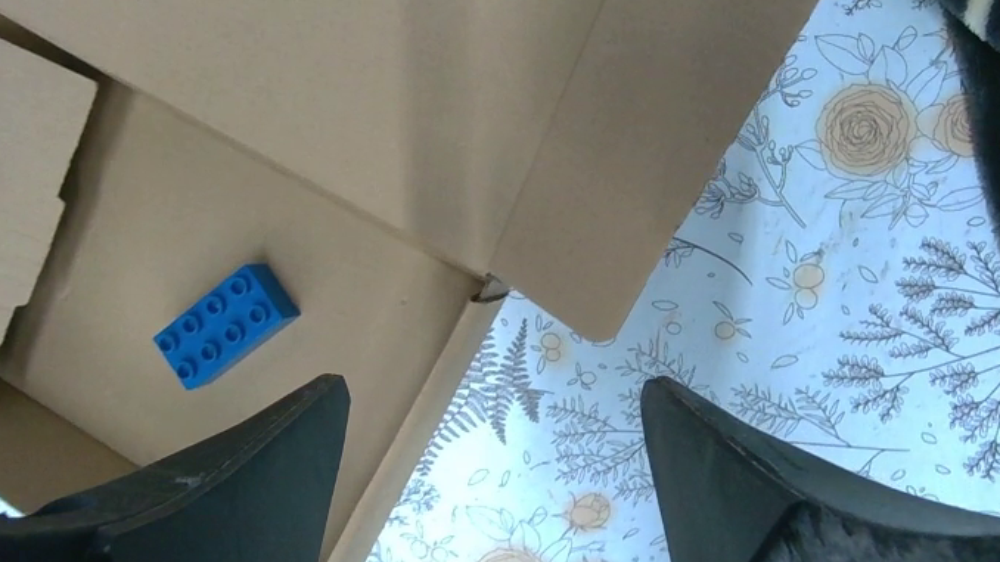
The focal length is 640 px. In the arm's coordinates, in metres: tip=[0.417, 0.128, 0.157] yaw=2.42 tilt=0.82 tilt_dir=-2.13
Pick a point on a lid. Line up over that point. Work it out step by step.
Lid: at (506, 92)
Where the gripper would land: (554, 325)
Offset right in the picture ~ -0.007 m
Offset up in the picture ~ 0.083 m
Picture right, in the arm's axes = (cos(yaw), sin(yaw)) = (cos(2.42), sin(2.42)) = (-0.751, 0.661)
Picture up, in the arm's axes = (-sin(yaw), cos(yaw)) = (-0.661, -0.751)
Move = offset right * picture right + offset up * picture up = -0.007 * (-0.751, 0.661) + 0.083 * (-0.661, -0.751) = (-0.050, -0.067) m
Goal = tip + move = (0.417, 0.128) + (-0.050, -0.067) = (0.367, 0.061) m
Length of the move = sqrt((-0.050)**2 + (-0.067)**2) = 0.084 m
Already lined up (within 0.02 m)? 0.084 >= 0.02, so no
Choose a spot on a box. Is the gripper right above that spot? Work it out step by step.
Box: at (424, 124)
Where the gripper would land: (554, 325)
Offset right in the picture ~ -0.036 m
Offset up in the picture ~ 0.076 m
Picture right, in the arm's axes = (cos(yaw), sin(yaw)) = (cos(2.42), sin(2.42)) = (-0.751, 0.661)
Picture up, in the arm's axes = (-sin(yaw), cos(yaw)) = (-0.661, -0.751)
Move = offset right * picture right + offset up * picture up = -0.036 * (-0.751, 0.661) + 0.076 * (-0.661, -0.751) = (-0.023, -0.081) m
Goal = tip + move = (0.417, 0.128) + (-0.023, -0.081) = (0.394, 0.047) m
Length of the move = sqrt((-0.023)**2 + (-0.081)**2) = 0.084 m
Lined up (within 0.02 m)? 0.084 >= 0.02, so no
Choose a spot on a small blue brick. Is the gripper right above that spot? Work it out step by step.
Small blue brick: at (245, 309)
Where the gripper would land: (554, 325)
Offset right in the picture ~ -0.145 m
Offset up in the picture ~ 0.008 m
Picture right, in the arm's axes = (cos(yaw), sin(yaw)) = (cos(2.42), sin(2.42)) = (-0.751, 0.661)
Picture up, in the arm's axes = (-sin(yaw), cos(yaw)) = (-0.661, -0.751)
Move = offset right * picture right + offset up * picture up = -0.145 * (-0.751, 0.661) + 0.008 * (-0.661, -0.751) = (0.104, -0.102) m
Goal = tip + move = (0.417, 0.128) + (0.104, -0.102) = (0.521, 0.026) m
Length of the move = sqrt(0.104**2 + (-0.102)**2) = 0.146 m
Lined up (within 0.02 m)? 0.146 >= 0.02, so no
